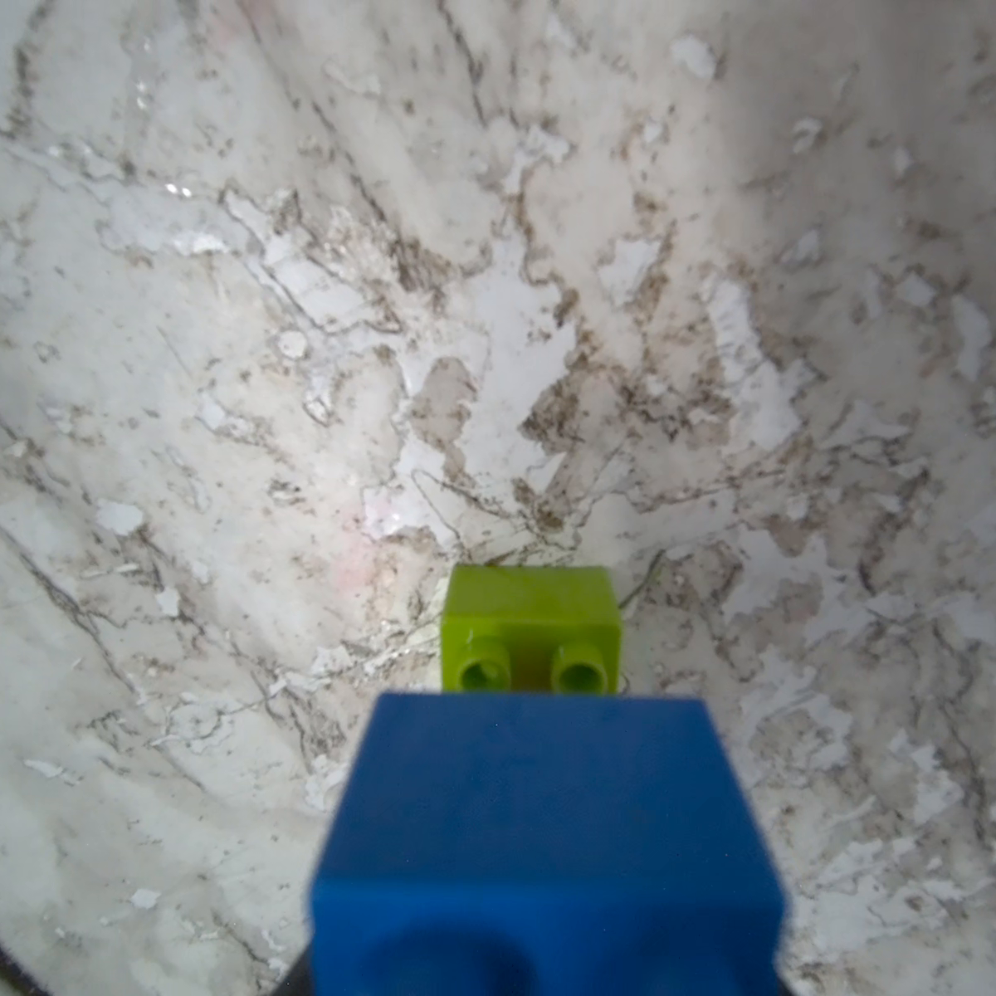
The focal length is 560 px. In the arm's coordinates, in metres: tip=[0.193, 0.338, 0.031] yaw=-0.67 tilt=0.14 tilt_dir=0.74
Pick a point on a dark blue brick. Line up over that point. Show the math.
Dark blue brick: at (545, 845)
Going straight down, the gripper lands at: (514, 696)
Gap right in the image ~ 0.003 m
Gap up in the image ~ 0.029 m, ignoring height (the point only appears below the landing spot because of the viewpoint)
Image right, in the arm's axes = (cos(yaw), sin(yaw)) = (cos(-0.67), sin(-0.67)) = (0.784, -0.621)
Image up, in the arm's axes = (-sin(yaw), cos(yaw)) = (0.621, 0.784)
Move = gap right * image right + gap up * image up = 0.003 * (0.784, -0.621) + 0.029 * (0.621, 0.784) = (0.020, 0.021) m
Target = tip + move = (0.193, 0.338) + (0.020, 0.021) = (0.213, 0.359) m
Length of the move = sqrt(0.020**2 + 0.021**2) = 0.029 m
Lined up to begin with (within 0.02 m)? 0.029 >= 0.02, so no
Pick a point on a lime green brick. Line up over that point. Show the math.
Lime green brick: at (531, 617)
Going straight down, the gripper lands at: (514, 696)
Gap right in the image ~ 0.003 m
Gap up in the image ~ 0.030 m
Image right, in the arm's axes = (cos(yaw), sin(yaw)) = (cos(-0.67), sin(-0.67)) = (0.784, -0.621)
Image up, in the arm's axes = (-sin(yaw), cos(yaw)) = (0.621, 0.784)
Move = gap right * image right + gap up * image up = 0.003 * (0.784, -0.621) + 0.030 * (0.621, 0.784) = (0.021, 0.022) m
Target = tip + move = (0.193, 0.338) + (0.021, 0.022) = (0.214, 0.360) m
Length of the move = sqrt(0.021**2 + 0.022**2) = 0.030 m
Lined up to begin with (within 0.02 m)? 0.030 >= 0.02, so no
